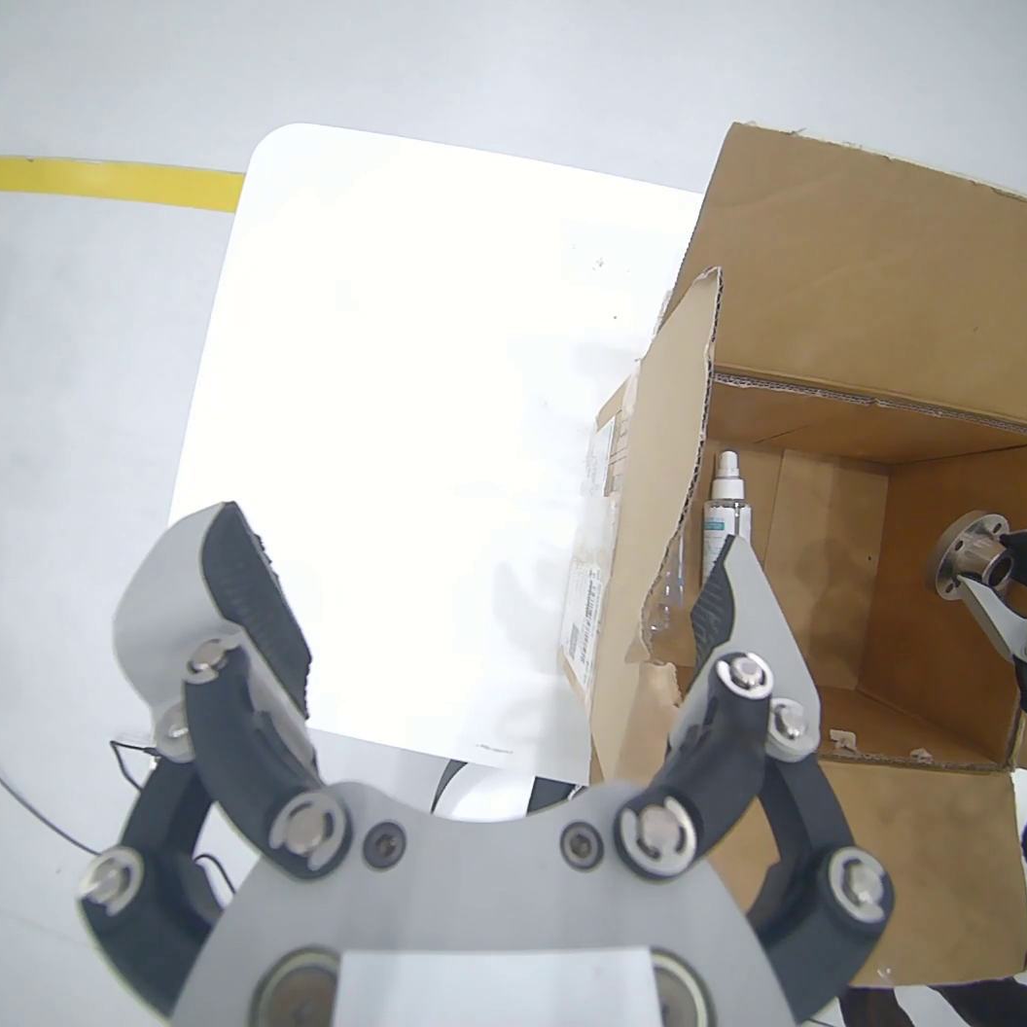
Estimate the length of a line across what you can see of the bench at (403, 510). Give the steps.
Actual size ≈ 59.3 cm
Edge pixels: (359, 738), (475, 151)
Size in pixels = √((475 − 359)² + (738 − 151)²) = 598 px
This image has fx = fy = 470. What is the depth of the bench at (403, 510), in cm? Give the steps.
Depth = focal length × actual size ÷ size in pixels = 470 × 59.3 ÷ 598 = 46.6 cm
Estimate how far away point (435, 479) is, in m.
0.449
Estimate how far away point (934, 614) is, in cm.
36.8
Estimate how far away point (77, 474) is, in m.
1.074
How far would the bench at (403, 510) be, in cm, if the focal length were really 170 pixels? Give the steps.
Depth = focal length × actual size ÷ size in pixels = 170 × 59.3 ÷ 598 = 16.9 cm
